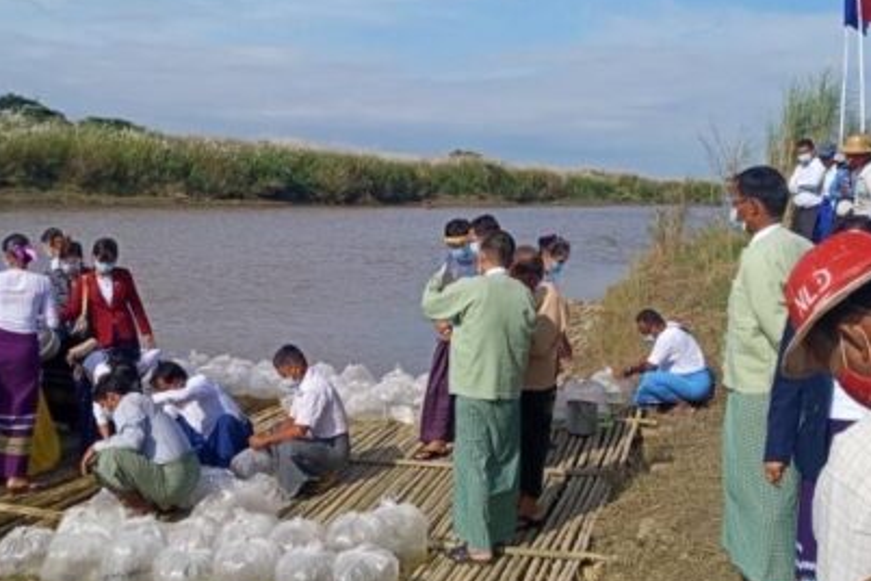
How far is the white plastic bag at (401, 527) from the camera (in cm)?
512.1
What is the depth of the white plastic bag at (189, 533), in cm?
486.7
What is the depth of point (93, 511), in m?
5.045
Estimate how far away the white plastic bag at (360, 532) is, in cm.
501.2
